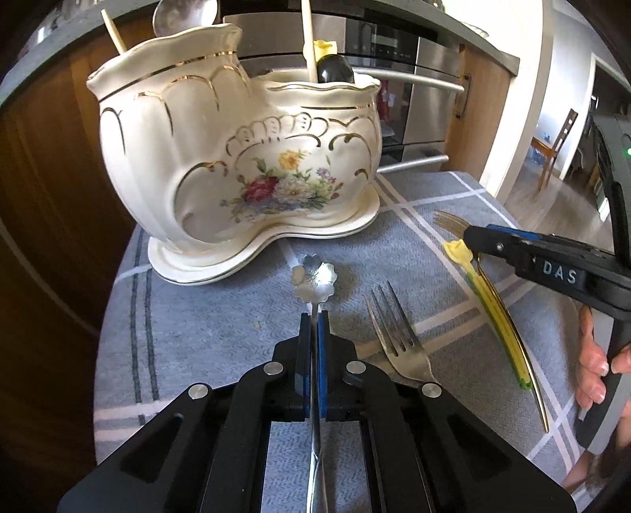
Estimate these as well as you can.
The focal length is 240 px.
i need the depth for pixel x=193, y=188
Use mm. about 96 millimeters
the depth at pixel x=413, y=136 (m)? about 0.518 meters
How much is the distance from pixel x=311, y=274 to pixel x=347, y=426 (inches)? about 3.6 inches
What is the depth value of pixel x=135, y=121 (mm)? about 65 millimeters
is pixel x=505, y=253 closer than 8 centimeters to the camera no
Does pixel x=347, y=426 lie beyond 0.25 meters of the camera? no
